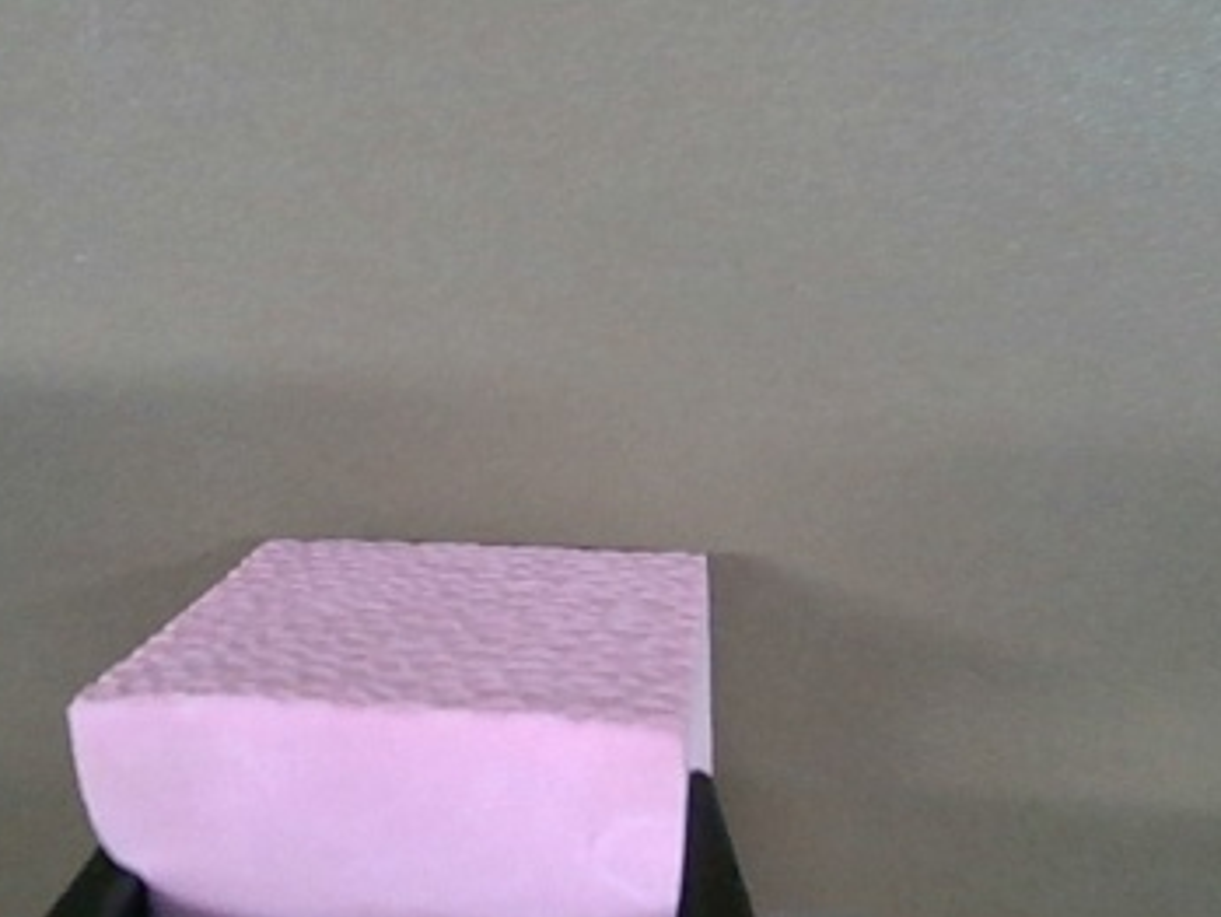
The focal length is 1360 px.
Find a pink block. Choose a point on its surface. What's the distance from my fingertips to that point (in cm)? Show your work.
Where the fingertips would meet: pixel (427, 831), depth ≈ 16.4 cm
Pink block: pixel (386, 771), depth ≈ 11.5 cm
Ahead = object depth - fingertip depth = 11.5 - 16.4 = -4.9 cm
Right of the fingertips ≈ 0.0 cm
Down from the fingertips ≈ -2.3 cm
Straight-line distance = sqrt(ahead^2 + right^2 + down^2) = sqrt((-4.9)^2 + 0.0^2 + (-2.3)^2) = 5.4 cm
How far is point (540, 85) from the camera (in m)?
0.177
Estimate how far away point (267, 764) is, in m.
0.117
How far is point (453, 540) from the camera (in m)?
0.184
